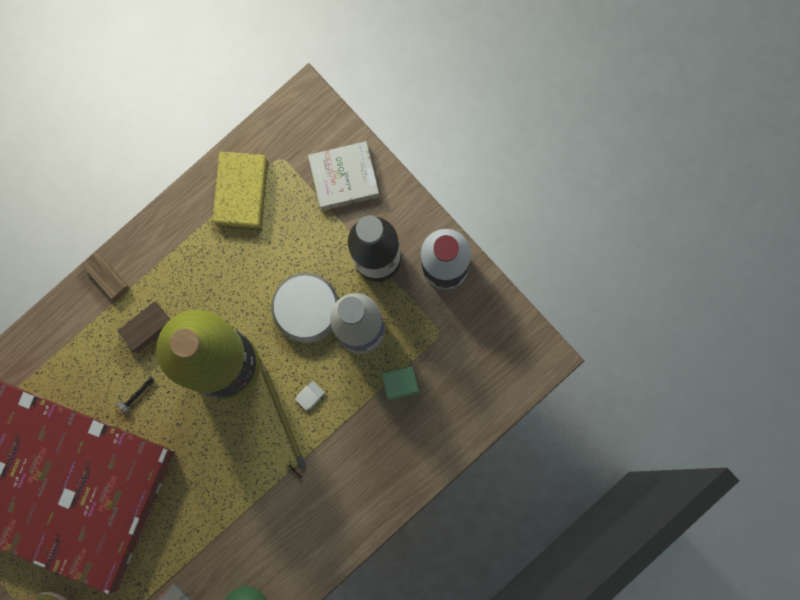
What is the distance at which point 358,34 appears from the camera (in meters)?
2.63

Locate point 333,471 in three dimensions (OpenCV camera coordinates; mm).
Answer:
(-83, 214, 1889)

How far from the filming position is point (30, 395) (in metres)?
1.85

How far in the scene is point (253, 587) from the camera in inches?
72.74

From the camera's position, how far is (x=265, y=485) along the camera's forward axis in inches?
74.32

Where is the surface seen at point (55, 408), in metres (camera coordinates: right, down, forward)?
(-0.422, 0.133, 1.851)

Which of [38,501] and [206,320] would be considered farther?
[38,501]

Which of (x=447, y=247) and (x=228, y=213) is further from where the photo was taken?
(x=228, y=213)

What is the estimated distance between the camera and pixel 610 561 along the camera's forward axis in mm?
1763

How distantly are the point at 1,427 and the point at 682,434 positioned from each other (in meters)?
1.19

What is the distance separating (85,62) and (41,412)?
0.97 meters

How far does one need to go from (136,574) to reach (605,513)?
29.14 inches

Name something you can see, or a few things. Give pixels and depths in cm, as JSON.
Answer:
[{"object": "sponge", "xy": [240, 190], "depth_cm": 190.0}, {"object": "pencil", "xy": [282, 416], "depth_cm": 189.0}]

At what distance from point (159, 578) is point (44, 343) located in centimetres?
33.1

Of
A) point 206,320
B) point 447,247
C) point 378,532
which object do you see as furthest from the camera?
point 378,532

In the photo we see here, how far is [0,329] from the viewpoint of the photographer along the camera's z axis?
2.59 m

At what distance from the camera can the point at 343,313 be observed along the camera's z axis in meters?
1.68

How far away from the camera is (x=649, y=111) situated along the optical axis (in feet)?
8.55
